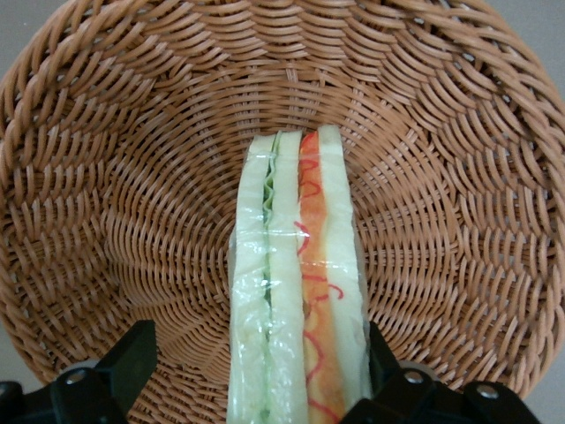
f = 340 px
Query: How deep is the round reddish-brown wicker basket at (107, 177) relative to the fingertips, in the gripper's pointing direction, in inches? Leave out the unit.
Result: 2.0
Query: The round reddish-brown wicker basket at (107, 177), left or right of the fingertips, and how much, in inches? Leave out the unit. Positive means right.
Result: -3.6
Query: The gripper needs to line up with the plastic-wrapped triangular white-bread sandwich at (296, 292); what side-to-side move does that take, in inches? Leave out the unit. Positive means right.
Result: +0.6
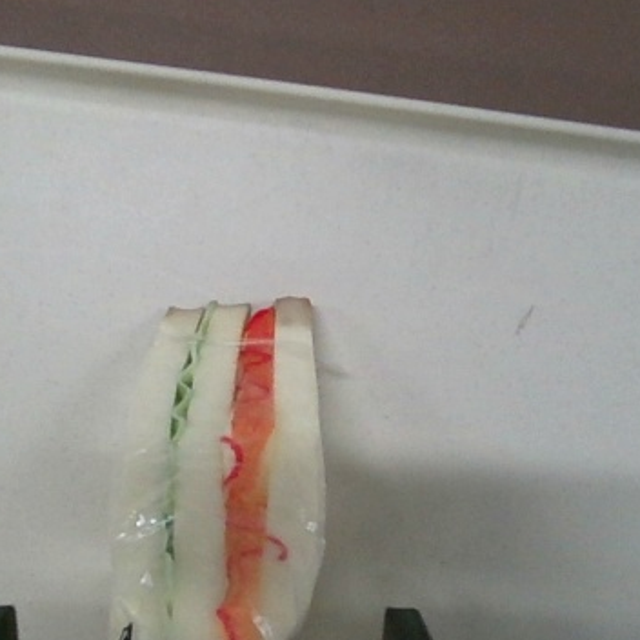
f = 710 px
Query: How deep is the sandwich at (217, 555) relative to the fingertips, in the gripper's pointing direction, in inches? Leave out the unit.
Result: 0.5
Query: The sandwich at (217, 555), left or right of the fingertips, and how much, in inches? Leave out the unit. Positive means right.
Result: +0.1
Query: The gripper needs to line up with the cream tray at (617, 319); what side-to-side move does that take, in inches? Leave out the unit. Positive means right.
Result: +4.9
